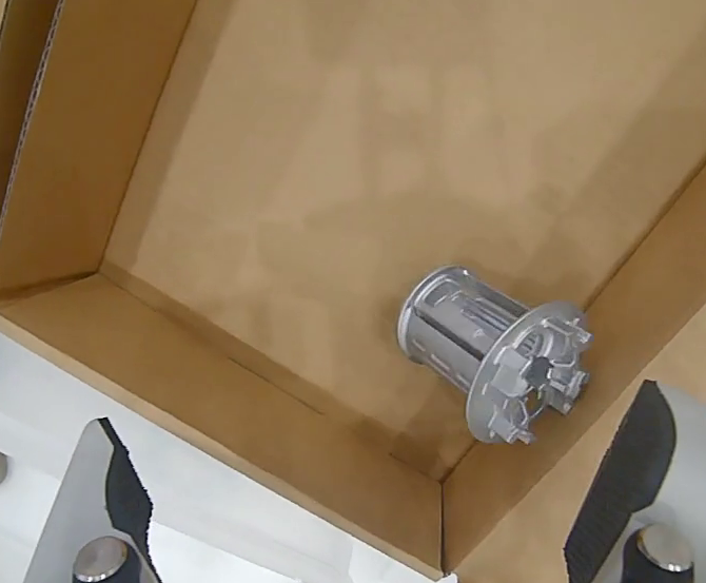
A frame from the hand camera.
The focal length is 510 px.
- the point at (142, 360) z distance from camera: 213 millimetres
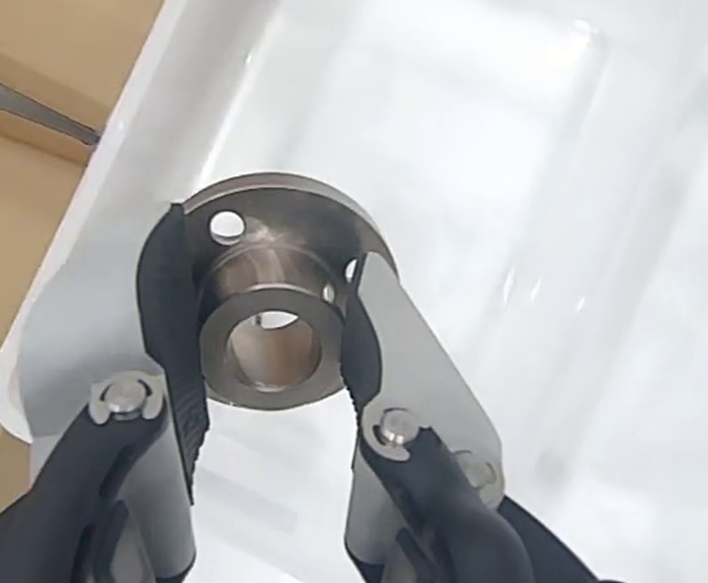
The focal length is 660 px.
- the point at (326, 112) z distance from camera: 337 millimetres
